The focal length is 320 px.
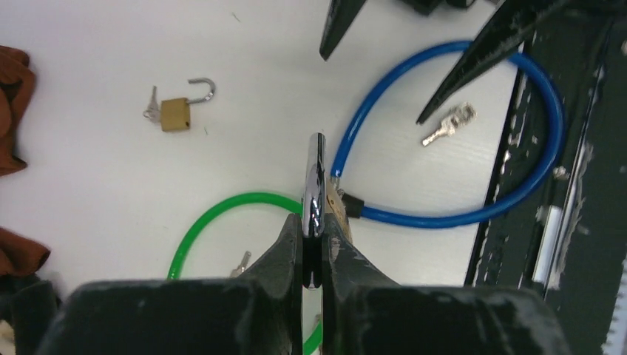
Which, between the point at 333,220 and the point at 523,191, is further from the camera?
the point at 523,191

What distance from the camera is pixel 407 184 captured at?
1.049 feet

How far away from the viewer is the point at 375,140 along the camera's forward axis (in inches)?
12.93

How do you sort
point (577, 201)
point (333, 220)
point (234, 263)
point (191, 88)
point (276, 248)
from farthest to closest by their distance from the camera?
point (191, 88) → point (234, 263) → point (577, 201) → point (333, 220) → point (276, 248)

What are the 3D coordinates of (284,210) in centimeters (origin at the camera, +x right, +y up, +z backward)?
(-3.7, -3.4, -34.3)

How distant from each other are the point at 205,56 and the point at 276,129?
126 mm

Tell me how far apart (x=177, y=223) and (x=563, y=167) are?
1.313 ft

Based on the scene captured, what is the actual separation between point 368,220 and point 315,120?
0.393 feet

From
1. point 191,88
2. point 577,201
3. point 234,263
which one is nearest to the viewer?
point 577,201

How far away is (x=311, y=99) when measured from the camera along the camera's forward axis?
0.34 m

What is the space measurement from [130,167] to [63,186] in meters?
0.10

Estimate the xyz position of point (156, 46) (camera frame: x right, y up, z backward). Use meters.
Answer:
(-0.199, 0.162, -0.389)

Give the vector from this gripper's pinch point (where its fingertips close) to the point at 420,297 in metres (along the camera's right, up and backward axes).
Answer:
(0.013, 0.006, 0.116)

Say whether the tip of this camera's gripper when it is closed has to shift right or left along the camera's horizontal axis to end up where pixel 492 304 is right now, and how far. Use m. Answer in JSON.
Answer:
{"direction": "right", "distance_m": 0.020}

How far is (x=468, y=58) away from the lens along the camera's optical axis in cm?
17.1

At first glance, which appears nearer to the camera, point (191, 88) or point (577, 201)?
point (577, 201)

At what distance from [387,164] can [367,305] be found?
11.81 inches

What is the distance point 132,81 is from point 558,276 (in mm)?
504

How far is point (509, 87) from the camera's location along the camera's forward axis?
306 millimetres

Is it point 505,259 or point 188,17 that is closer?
point 505,259

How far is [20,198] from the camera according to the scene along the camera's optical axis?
0.41 metres

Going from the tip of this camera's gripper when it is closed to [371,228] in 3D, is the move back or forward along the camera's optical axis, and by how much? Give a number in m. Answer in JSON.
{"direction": "forward", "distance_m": 0.175}

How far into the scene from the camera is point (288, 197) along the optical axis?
0.34 metres

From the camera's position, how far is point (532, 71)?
0.966ft

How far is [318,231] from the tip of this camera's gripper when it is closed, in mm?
36

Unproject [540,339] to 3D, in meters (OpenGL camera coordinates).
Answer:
(0.022, -0.016, -0.031)

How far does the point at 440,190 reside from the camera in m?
0.31
